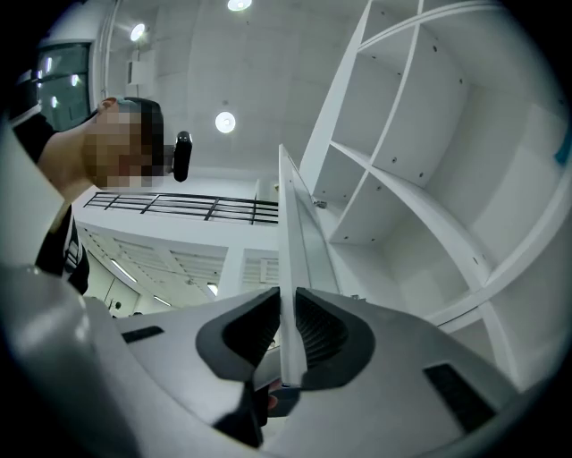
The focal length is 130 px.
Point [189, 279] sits 3035 mm from the camera.
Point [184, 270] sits 2817 mm from the camera.
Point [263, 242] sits 1920 mm from the camera.
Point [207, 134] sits 3150 mm from the camera.
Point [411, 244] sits 353 mm from the camera.
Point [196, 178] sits 3838 mm from the camera.
